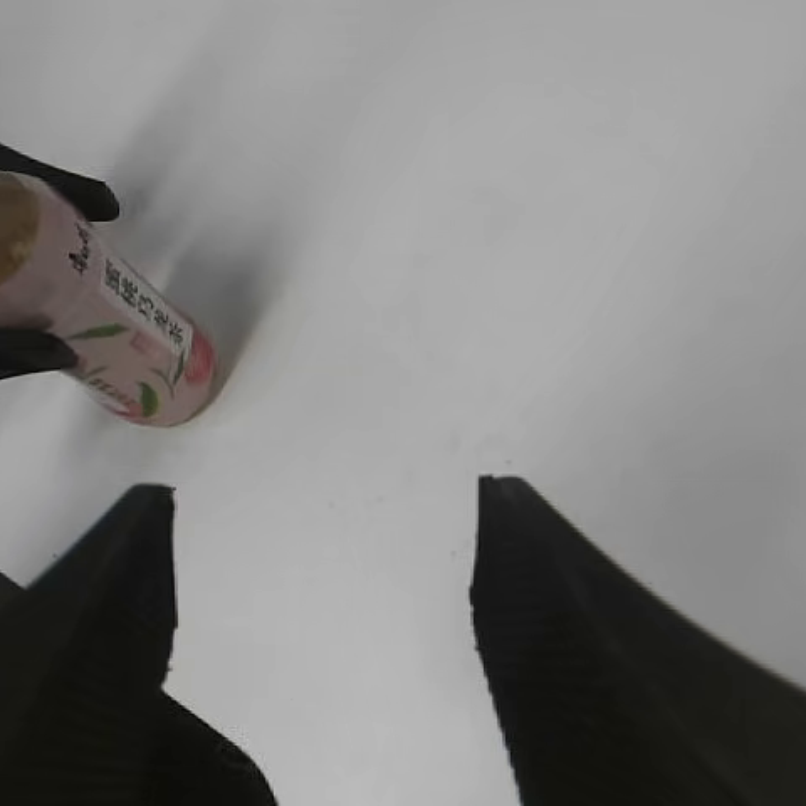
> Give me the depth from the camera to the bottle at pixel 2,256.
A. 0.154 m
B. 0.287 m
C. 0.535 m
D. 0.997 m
B
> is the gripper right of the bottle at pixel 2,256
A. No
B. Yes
B
